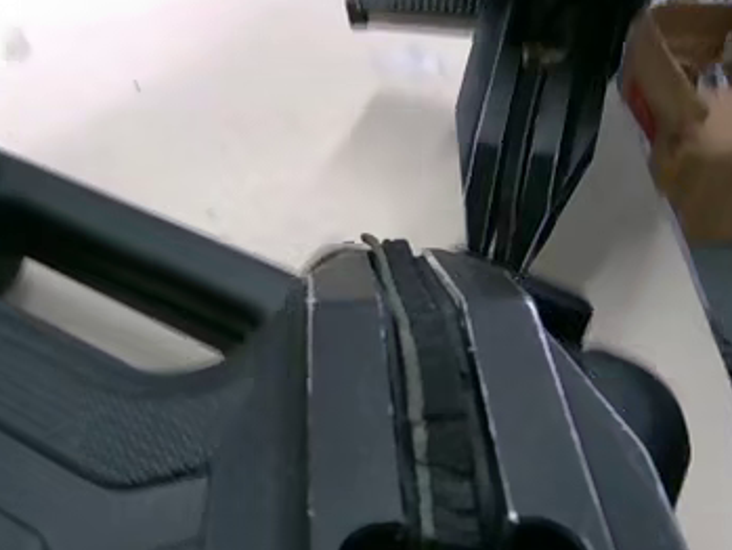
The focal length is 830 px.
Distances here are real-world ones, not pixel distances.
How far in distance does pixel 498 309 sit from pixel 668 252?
0.578 ft

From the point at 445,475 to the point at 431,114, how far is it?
8.92 inches

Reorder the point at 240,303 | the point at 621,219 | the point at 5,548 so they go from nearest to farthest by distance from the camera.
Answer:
the point at 5,548 → the point at 240,303 → the point at 621,219

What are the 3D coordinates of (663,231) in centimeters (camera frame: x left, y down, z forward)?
(-8.6, -1.3, 24.1)

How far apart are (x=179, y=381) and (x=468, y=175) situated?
99 mm

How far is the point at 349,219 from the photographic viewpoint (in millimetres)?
237

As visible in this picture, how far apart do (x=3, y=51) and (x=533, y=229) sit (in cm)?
21.3

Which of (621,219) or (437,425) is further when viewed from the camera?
(621,219)

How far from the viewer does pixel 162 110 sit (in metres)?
0.275

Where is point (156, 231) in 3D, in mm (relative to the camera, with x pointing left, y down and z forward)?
(45, -9, 175)

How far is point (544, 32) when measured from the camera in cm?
20.6

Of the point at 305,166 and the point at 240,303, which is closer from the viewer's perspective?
the point at 240,303

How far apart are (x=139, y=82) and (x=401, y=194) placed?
0.348 feet

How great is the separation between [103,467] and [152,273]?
0.060 m

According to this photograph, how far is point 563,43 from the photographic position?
20.6 centimetres

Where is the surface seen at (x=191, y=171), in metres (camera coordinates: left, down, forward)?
(0.054, -0.032, 0.253)

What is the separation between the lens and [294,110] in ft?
0.907

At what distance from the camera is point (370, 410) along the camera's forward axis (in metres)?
0.062

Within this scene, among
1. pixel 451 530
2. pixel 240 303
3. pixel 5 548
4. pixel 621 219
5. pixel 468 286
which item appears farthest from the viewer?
pixel 621 219

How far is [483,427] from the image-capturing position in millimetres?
62

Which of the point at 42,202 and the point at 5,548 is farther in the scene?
the point at 42,202

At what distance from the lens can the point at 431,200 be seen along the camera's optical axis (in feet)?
0.797

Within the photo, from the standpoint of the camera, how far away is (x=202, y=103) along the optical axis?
278 millimetres
